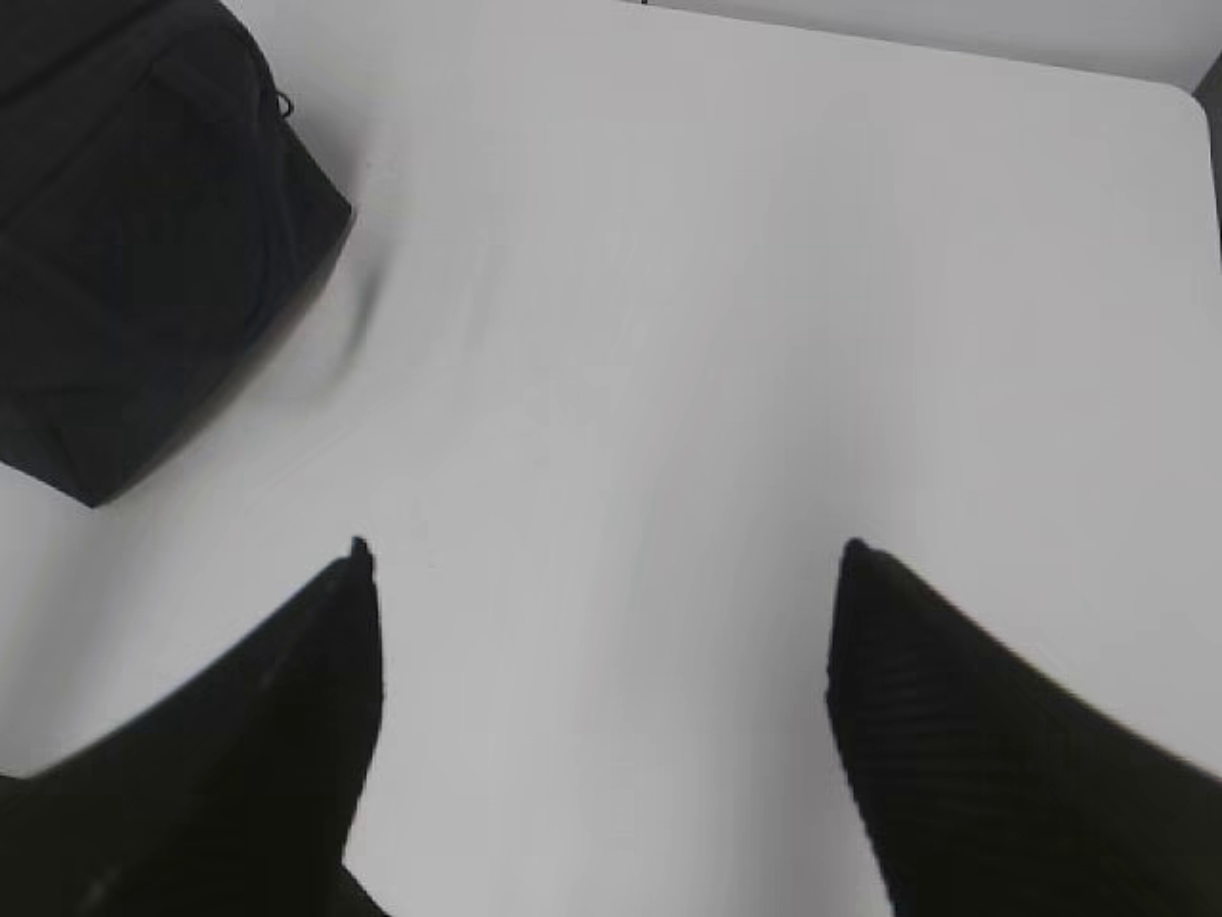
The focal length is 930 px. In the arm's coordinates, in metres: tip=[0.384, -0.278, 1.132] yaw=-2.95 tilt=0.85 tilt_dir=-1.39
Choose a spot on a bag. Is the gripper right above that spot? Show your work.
Bag: at (167, 211)
Where the gripper would land: (582, 788)
Error right in the picture ≈ -0.188 m
Error up in the picture ≈ 0.240 m
Picture right, in the arm's axes = (cos(yaw), sin(yaw)) = (cos(-2.95), sin(-2.95)) = (-0.982, -0.190)
Picture up, in the arm's axes = (-sin(yaw), cos(yaw)) = (0.190, -0.982)
Move = error right × picture right + error up × picture up = -0.188 × (-0.982, -0.190) + 0.240 × (0.190, -0.982) = (0.230, -0.200) m
Target = tip + move = (0.384, -0.278) + (0.230, -0.200) = (0.614, -0.478) m
Length of the move = √(0.230² + (-0.200)²) = 0.305 m
Lined up (within 0.02 m)? 0.305 ≥ 0.02, so no
